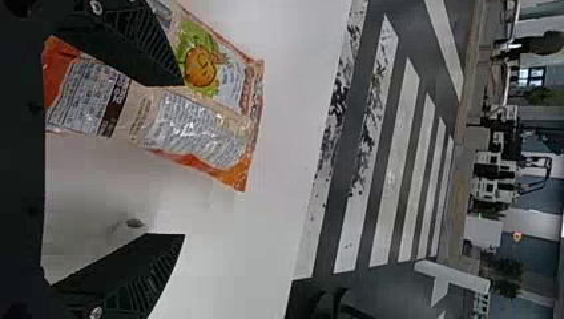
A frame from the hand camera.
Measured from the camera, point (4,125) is 99mm away.
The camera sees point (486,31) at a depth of 6454mm.
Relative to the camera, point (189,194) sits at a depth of 341mm.
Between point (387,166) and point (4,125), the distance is 3080mm.
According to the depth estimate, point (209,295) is 381mm from the camera.
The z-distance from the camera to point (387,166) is 2961mm.
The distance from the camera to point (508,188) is 7941mm.
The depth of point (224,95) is 288mm.
